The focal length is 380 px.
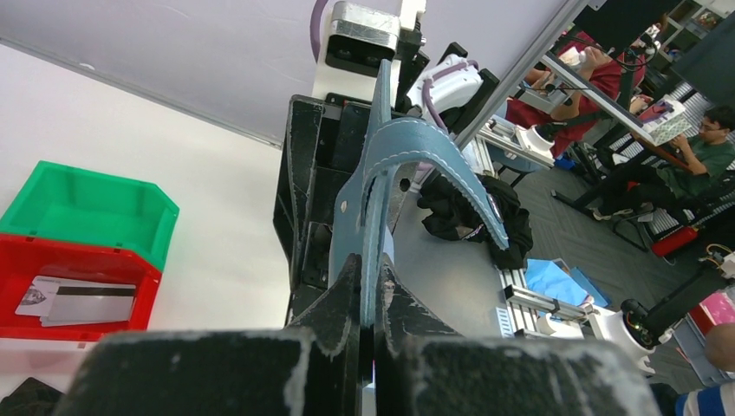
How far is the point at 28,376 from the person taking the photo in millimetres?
424

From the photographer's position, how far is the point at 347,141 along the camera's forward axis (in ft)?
0.863

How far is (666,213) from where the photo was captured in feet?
12.398

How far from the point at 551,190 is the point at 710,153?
1180mm

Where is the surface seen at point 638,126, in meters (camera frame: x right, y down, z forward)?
(0.657, -0.206, 0.922)

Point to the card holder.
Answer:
[386,182]

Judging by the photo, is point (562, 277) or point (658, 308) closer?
point (658, 308)

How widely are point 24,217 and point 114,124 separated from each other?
0.273 meters

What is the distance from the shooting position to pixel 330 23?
0.221m

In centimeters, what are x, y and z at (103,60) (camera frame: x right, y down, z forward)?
(-57.3, -31.6, 78.7)

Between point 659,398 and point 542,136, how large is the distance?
93.9cm

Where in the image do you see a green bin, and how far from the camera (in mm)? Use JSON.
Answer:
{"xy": [87, 204], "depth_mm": 561}

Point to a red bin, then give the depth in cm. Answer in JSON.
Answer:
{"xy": [81, 261], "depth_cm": 47.9}

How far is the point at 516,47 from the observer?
0.760 m

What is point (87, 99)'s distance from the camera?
696 millimetres

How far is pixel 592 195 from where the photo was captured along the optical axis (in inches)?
139.81

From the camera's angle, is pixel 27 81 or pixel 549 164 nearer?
pixel 27 81

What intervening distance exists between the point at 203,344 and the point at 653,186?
4.171m

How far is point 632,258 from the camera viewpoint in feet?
11.014

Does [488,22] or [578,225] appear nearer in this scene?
[488,22]
